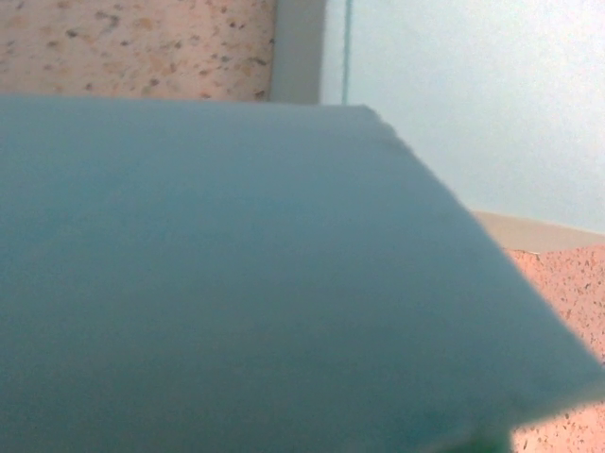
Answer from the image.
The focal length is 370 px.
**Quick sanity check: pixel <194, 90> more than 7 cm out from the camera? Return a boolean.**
true

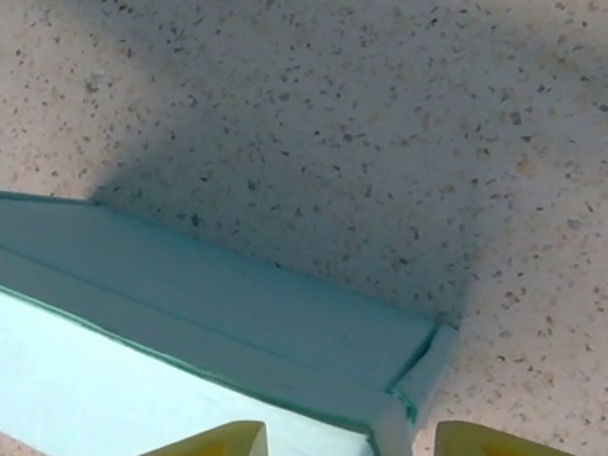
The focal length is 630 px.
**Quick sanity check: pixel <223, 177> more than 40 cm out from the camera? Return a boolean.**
false

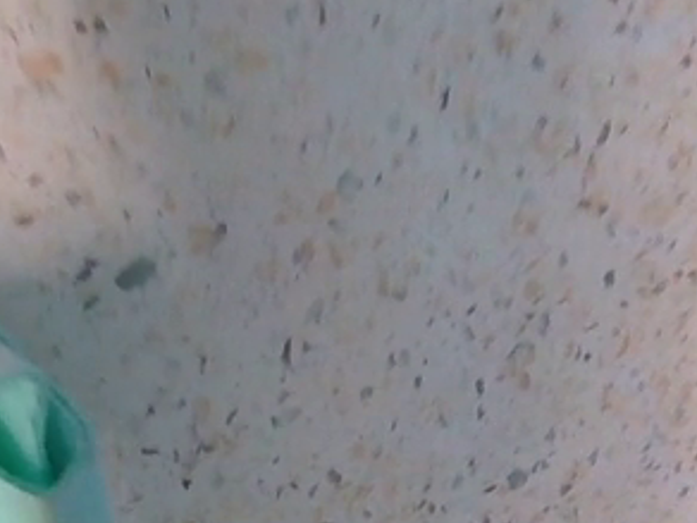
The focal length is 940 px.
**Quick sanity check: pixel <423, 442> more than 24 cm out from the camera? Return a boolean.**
false

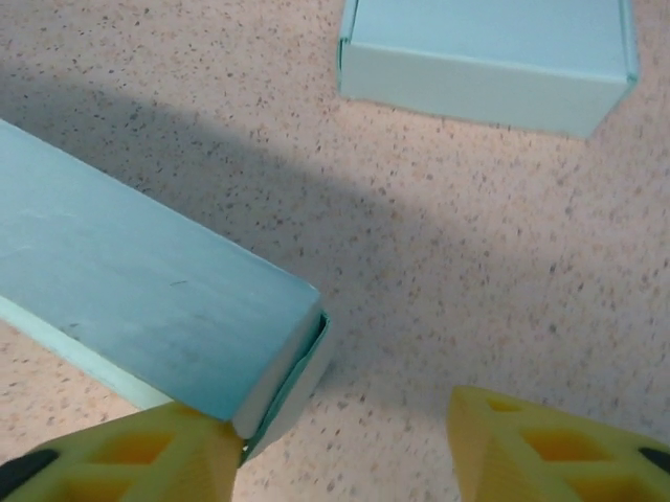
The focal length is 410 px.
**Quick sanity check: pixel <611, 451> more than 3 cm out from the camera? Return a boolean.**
true

